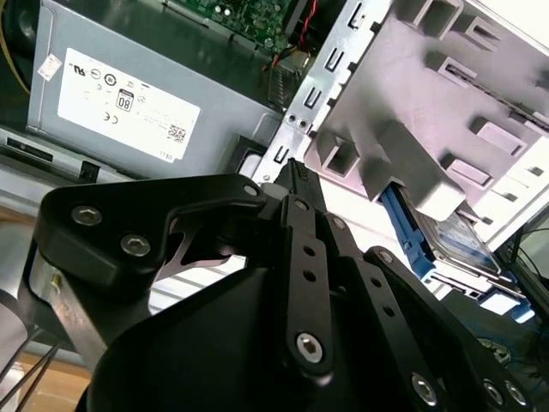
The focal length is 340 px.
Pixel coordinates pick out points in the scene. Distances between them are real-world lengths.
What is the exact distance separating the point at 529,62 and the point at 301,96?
11.02 inches

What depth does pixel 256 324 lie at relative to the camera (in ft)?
0.242

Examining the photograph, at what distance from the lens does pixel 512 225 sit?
1.430ft

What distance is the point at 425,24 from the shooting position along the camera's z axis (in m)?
0.297

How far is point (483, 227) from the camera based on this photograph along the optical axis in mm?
439

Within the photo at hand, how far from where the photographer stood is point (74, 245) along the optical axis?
6.9cm

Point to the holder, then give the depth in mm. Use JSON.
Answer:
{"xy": [429, 103], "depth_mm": 346}

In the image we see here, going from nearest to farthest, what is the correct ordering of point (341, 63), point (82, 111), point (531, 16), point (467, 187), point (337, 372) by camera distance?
1. point (337, 372)
2. point (341, 63)
3. point (82, 111)
4. point (531, 16)
5. point (467, 187)

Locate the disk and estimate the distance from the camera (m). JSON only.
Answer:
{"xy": [459, 245], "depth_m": 0.305}

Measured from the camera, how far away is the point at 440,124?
1.172 feet

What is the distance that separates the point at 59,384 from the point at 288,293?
107.4 centimetres

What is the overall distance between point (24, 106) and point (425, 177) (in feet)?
0.984

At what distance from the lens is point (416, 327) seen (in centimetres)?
9.9

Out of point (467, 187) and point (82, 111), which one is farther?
point (467, 187)

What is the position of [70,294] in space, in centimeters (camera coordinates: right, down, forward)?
(-4.3, 1.9, 7.1)

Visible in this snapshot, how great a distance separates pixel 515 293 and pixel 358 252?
0.252m

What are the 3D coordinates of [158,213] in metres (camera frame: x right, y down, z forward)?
(-0.029, 0.002, 0.086)

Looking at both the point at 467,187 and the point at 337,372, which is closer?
the point at 337,372

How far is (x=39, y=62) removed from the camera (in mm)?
187
